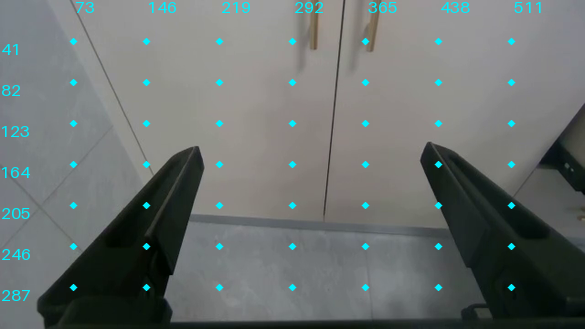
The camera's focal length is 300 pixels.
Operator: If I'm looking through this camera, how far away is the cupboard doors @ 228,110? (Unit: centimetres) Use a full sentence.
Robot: The distance between the lens and the cupboard doors @ 228,110 is 55.7cm.
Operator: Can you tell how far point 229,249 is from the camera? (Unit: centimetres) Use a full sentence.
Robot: The estimated depth of point 229,249 from the camera is 86.4cm.
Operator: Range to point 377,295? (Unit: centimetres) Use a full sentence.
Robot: Measured from the camera, point 377,295 is 76.9cm away.
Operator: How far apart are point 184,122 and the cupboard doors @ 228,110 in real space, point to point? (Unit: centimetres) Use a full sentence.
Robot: A straight line from point 184,122 to the cupboard doors @ 228,110 would be 9.8cm long.
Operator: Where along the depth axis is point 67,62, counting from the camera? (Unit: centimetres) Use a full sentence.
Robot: From where the picture was taken, point 67,62 is about 47.9cm away.
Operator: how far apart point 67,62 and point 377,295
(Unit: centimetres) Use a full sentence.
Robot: The Euclidean distance from point 67,62 to point 377,295 measures 82.3cm.
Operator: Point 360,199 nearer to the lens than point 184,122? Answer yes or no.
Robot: No
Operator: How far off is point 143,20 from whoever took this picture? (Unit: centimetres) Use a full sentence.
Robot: Point 143,20 has a depth from the camera of 45.0cm.
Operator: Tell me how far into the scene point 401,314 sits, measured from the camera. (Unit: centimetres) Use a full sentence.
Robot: In this image, the depth of point 401,314 is roughly 73.3cm.
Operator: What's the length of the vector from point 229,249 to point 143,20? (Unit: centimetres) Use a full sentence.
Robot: From point 229,249 to point 143,20 it is 62.2cm.
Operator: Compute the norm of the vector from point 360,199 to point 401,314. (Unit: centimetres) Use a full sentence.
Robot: The straight-line distance between point 360,199 and point 401,314 is 30.6cm.
